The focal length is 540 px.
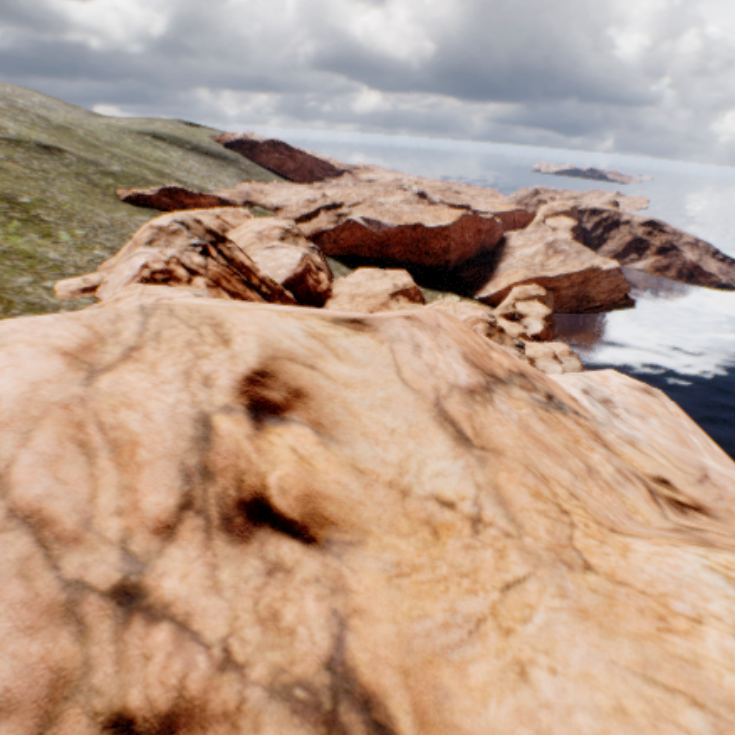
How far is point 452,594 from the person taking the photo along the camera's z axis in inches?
178

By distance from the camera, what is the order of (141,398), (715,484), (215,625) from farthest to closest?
1. (715,484)
2. (141,398)
3. (215,625)

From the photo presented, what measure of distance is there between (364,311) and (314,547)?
51988mm

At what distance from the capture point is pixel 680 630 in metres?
4.72

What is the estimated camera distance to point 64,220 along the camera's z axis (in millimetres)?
54008

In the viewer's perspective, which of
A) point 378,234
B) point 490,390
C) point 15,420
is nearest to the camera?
point 15,420

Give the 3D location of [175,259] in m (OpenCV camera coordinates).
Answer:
(-14.79, -8.26, 43.24)

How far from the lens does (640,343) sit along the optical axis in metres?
72.2

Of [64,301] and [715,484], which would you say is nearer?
[715,484]

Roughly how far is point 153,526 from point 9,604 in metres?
1.03

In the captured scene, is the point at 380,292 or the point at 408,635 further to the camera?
the point at 380,292

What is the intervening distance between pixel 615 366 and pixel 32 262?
199 feet

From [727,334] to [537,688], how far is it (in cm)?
9013

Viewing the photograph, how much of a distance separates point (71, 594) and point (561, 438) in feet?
22.2

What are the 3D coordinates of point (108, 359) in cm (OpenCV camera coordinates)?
(-262, -6, 563)

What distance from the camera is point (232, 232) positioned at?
64363 millimetres

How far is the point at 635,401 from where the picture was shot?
1356cm

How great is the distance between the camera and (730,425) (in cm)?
5322

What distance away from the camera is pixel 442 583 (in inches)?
182

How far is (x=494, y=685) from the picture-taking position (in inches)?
150

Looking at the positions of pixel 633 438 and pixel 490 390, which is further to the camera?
pixel 633 438

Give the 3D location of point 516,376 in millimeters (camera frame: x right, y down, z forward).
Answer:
(2705, 190, 9565)

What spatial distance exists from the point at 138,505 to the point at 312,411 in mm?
2175
